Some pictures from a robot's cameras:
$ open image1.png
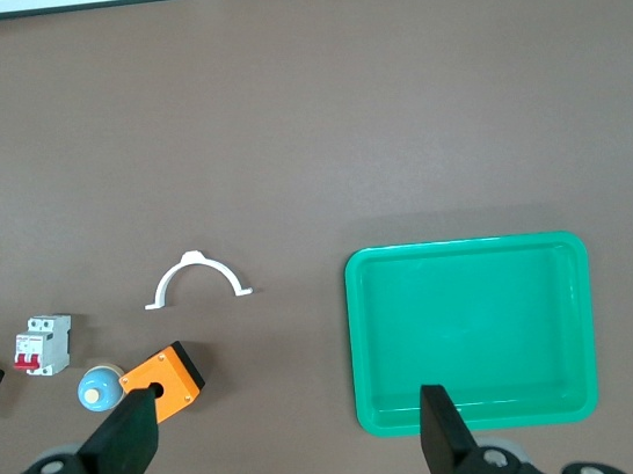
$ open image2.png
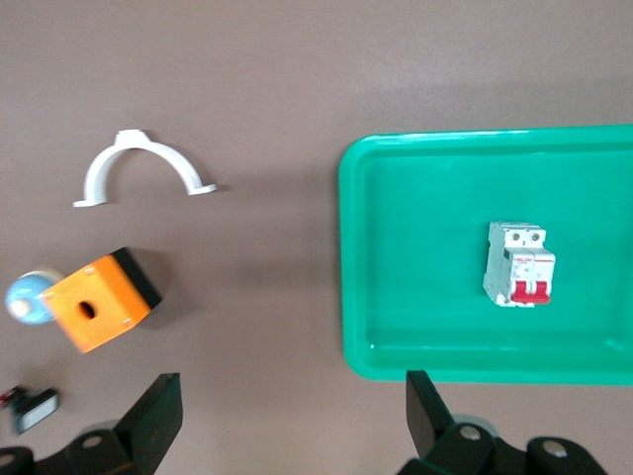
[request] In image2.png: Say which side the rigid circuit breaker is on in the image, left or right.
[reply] right
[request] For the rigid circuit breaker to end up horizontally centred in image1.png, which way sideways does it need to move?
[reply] right
